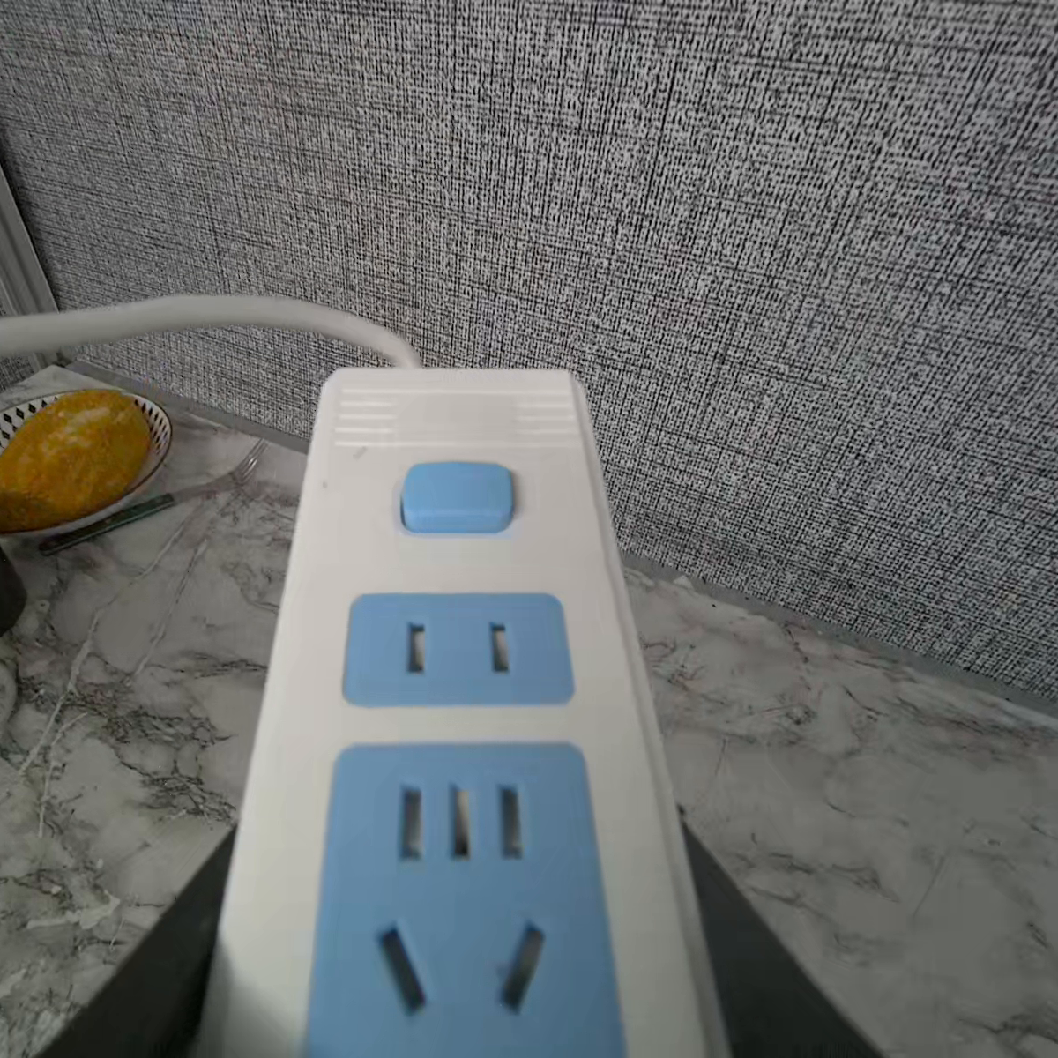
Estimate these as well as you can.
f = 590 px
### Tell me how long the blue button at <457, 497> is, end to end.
2.1cm

